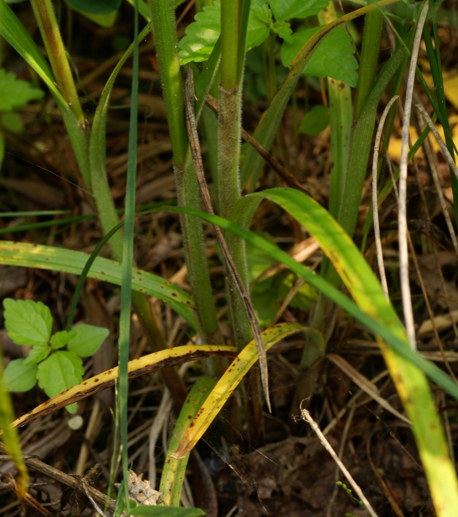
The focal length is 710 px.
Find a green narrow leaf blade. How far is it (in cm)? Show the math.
Location: (179, 431)
Opposite edges: (164, 503), (202, 376)
Apparent span = sqrt((202 - 164)^2 + (503 - 376)^2) = 133 px
Physical span ≈ 6.1 cm
Depth = focal length * physical span / apparent span = 710 * 6.1 / 133 = 32.6 cm
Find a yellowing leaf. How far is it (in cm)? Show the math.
Location: (230, 385)
Opposite edges: (172, 457), (281, 323)
Apparent span = sqrt((281 - 172)^2 + (457 - 323)^2) = 173 px
Physical span ≈ 7.7 cm
Depth = focal length * physical span / apparent span = 710 * 7.7 / 173 = 31.6 cm
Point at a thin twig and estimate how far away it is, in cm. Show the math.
Location: (220, 237)
Opposite edges: (190, 68), (271, 411)
Apparent span = sqrt((271 - 190)^2 + (411 - 68)^2) = 352 px
Physical span ≈ 15.0 cm
Depth = focal length * physical span / apparent span = 710 * 15.0 / 352 = 30.3 cm
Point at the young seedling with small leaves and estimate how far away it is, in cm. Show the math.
Location: (47, 349)
Opposite edges: (3, 306), (80, 381)
Apparent span = sqrt((80 - 3)^2 + (381 - 306)^2) = 107 px
Physical span ≈ 5.4 cm
Depth = focal length * physical span / apparent span = 710 * 5.4 / 107 = 35.8 cm
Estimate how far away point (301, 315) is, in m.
0.460
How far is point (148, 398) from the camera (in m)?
0.452
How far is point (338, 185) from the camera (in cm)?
36.2
